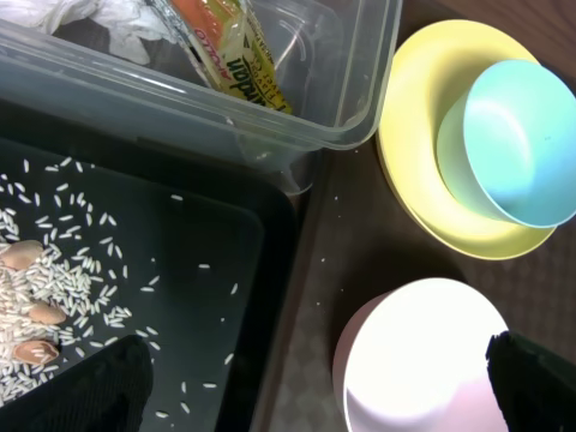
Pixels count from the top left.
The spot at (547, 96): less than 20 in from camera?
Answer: Yes
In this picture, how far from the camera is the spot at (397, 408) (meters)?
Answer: 0.253 m
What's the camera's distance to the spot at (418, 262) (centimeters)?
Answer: 27.6 cm
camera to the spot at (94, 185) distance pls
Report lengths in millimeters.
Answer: 225 mm
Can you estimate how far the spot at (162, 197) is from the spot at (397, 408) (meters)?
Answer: 0.203 m
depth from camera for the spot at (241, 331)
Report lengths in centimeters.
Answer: 23.5 cm
